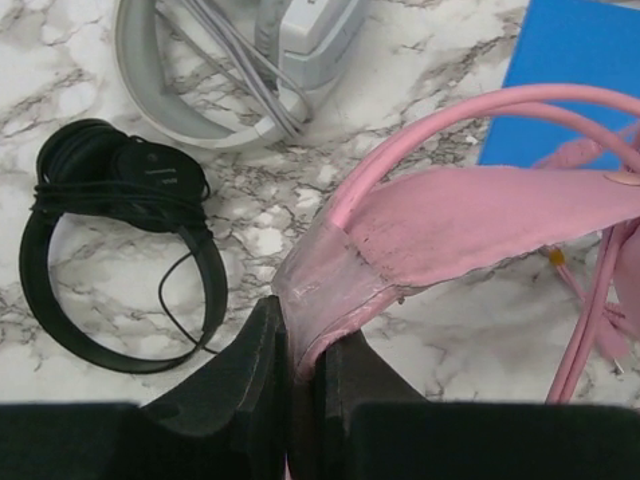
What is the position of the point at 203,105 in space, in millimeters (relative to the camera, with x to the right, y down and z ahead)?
(-95, -110, 430)

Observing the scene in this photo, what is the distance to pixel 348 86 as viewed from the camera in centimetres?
41.6

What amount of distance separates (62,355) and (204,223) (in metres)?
0.16

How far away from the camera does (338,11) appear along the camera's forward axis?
335 mm

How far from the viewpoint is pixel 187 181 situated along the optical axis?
15.19 inches

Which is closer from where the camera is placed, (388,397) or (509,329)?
(388,397)

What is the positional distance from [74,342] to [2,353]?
7.6cm

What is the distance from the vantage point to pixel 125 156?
374 millimetres

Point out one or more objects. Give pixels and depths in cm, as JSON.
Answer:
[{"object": "pink headphones", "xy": [475, 233], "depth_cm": 11.9}, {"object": "black headphones", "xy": [114, 185], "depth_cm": 35.8}, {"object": "blue mat", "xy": [624, 63], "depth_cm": 38.1}, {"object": "grey-white headphones", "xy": [303, 11], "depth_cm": 32.3}]

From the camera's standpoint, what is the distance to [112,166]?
1.200ft

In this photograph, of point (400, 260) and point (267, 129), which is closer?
point (400, 260)

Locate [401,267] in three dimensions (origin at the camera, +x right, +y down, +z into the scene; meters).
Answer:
(0.018, 0.006, 0.116)

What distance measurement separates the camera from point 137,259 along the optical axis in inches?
16.48

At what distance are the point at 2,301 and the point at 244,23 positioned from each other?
301 millimetres

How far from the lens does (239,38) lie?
356 mm

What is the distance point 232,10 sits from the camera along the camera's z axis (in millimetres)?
439

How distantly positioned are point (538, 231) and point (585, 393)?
0.30 m

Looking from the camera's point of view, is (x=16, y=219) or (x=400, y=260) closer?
(x=400, y=260)
